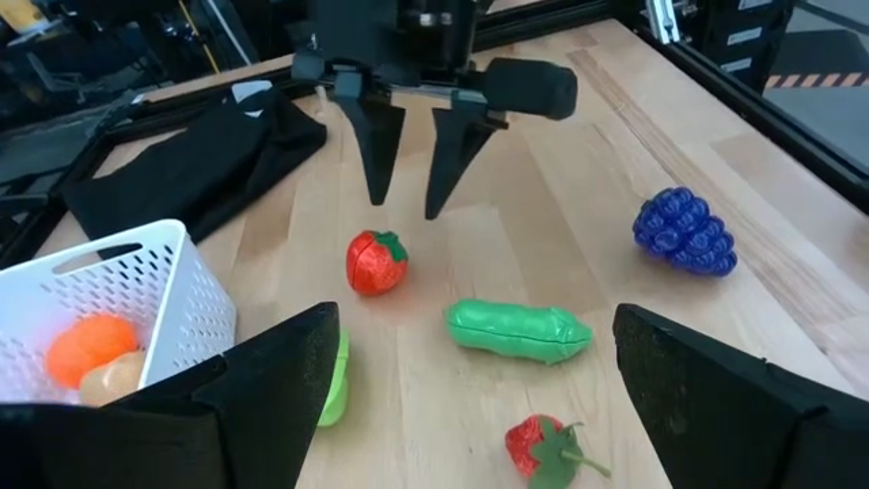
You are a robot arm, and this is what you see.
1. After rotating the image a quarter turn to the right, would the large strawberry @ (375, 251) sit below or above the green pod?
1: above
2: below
1
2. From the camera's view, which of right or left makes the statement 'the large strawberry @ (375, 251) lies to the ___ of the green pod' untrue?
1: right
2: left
1
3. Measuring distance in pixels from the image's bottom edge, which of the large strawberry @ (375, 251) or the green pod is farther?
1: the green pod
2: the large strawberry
2
